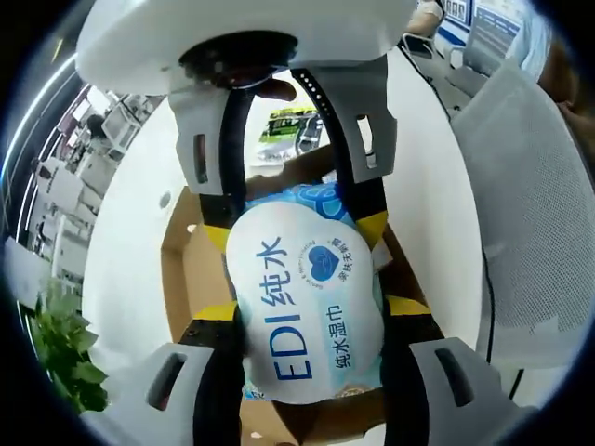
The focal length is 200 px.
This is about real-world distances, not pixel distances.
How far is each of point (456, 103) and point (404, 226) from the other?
1.80 meters

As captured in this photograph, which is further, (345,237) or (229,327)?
(345,237)

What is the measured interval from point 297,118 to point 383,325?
38.0 centimetres

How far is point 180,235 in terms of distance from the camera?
0.25 metres

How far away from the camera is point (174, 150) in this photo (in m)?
0.44

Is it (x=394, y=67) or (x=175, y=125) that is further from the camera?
(x=175, y=125)

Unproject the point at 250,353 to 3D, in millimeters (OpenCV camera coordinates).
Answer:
(-27, 68, 76)

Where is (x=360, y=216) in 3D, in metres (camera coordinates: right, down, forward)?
(0.029, 0.001, 0.103)

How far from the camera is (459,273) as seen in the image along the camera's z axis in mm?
197

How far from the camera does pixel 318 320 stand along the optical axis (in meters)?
0.08

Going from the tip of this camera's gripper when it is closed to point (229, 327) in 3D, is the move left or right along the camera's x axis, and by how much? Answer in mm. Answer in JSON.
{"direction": "left", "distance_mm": 31}

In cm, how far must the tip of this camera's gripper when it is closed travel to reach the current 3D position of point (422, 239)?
18.9

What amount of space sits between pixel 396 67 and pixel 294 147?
417 mm

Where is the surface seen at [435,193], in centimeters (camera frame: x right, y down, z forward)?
(19.3, -3.2, 24.7)

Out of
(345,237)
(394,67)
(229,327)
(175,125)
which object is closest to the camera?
(229,327)

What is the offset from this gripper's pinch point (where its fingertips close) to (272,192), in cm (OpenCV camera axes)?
(-3.6, -7.7, 10.5)

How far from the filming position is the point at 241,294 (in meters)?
0.09

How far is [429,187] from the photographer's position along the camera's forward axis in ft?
0.83

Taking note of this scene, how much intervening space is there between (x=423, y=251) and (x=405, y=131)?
215 mm

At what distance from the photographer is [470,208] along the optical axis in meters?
0.23

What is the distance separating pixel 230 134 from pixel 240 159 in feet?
0.06

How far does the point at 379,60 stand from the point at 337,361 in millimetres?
128

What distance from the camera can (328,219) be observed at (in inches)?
3.93

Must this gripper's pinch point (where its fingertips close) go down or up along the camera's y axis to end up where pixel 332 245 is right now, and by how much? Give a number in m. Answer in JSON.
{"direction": "up", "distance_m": 0.036}

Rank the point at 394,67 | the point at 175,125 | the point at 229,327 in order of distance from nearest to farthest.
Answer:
1. the point at 229,327
2. the point at 394,67
3. the point at 175,125

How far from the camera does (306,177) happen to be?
0.23 metres

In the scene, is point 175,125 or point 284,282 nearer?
point 284,282
